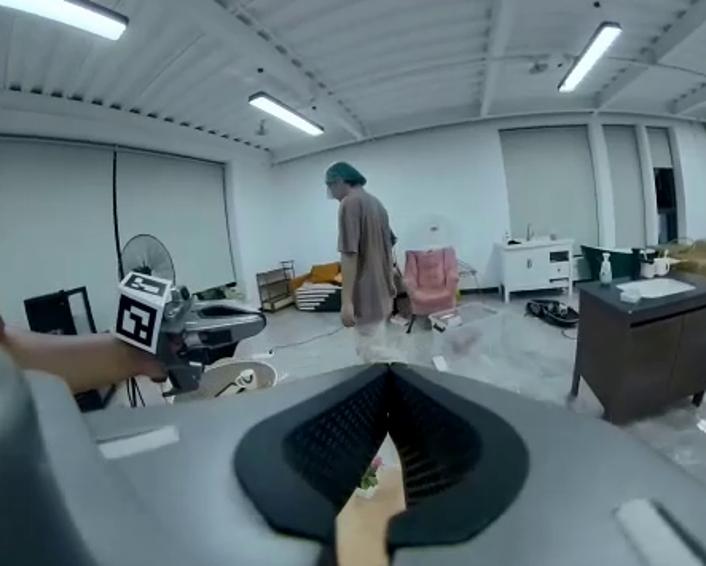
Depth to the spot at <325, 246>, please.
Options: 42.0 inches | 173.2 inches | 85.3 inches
173.2 inches
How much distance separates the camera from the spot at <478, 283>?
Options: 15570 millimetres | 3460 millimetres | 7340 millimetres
3460 millimetres
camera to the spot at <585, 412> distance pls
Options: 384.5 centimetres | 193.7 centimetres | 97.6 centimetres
97.6 centimetres
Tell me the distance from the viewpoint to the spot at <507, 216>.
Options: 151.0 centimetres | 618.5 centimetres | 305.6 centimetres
305.6 centimetres
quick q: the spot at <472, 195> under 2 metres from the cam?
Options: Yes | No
No
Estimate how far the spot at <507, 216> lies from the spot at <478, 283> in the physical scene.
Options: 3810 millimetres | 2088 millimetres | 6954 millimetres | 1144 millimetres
1144 millimetres
